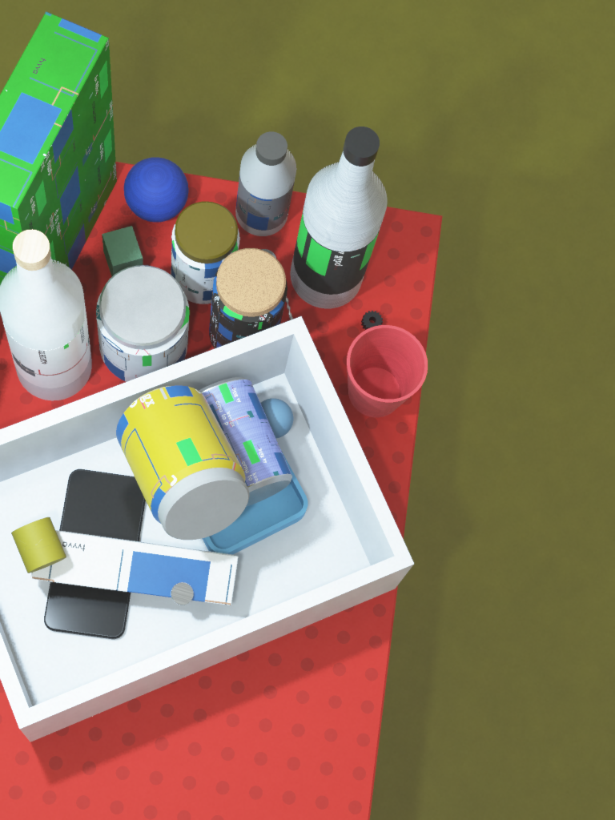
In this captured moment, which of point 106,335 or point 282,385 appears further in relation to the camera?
point 282,385

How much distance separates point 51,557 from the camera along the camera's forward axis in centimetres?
140.0

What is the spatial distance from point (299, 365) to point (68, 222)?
10.37 inches

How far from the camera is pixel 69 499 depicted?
1.519 meters

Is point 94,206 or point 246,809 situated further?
point 94,206

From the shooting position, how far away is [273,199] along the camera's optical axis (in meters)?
1.550

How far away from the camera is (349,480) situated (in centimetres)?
148.2

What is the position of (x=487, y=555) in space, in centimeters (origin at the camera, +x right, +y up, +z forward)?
(25.8, -20.9, 222.9)

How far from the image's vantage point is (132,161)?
7.753ft

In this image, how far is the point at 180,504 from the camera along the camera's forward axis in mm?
1348

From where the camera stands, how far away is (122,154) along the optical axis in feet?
7.759

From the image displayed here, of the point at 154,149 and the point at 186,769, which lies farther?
the point at 154,149

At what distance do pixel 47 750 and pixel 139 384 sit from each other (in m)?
0.354

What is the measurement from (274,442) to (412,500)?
79.9 cm

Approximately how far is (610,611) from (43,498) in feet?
3.290

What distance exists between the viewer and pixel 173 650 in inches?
54.17

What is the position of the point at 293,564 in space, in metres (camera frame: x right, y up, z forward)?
(-0.014, -0.153, 1.528)
